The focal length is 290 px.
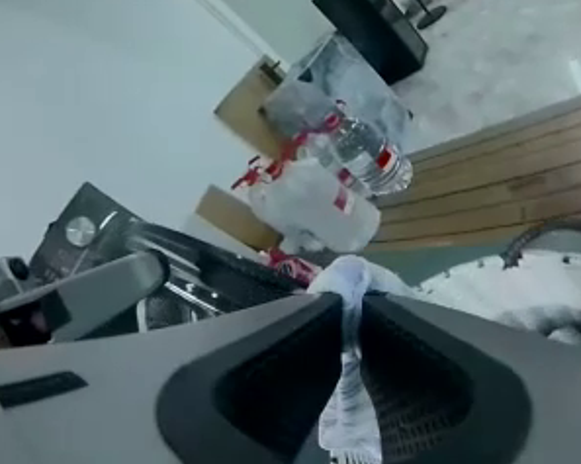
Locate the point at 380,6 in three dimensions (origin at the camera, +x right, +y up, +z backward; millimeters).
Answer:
(652, 1742, -1792)

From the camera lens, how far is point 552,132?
2.560 feet

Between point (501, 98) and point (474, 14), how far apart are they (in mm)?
1419

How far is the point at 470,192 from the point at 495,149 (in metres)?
0.244

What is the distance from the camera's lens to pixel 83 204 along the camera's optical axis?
25.60 inches

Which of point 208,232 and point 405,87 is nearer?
point 208,232

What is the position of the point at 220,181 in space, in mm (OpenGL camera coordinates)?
(-395, 270, -1653)

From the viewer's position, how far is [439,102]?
5.331 feet

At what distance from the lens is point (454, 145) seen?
122.2cm

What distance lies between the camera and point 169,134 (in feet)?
4.939

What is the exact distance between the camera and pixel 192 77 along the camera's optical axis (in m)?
1.569

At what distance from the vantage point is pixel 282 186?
1135 millimetres

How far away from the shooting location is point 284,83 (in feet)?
5.669

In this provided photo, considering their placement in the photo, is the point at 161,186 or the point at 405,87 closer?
the point at 161,186

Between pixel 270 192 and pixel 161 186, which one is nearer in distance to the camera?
pixel 270 192

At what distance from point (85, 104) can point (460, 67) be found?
230.4 cm

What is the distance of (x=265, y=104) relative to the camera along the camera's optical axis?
1.714m

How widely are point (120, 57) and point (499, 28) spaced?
2497 millimetres

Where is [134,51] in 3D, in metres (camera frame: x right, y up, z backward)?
(-0.909, 0.914, -1.385)

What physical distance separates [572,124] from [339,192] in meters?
0.942

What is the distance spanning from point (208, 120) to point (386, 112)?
1077 mm
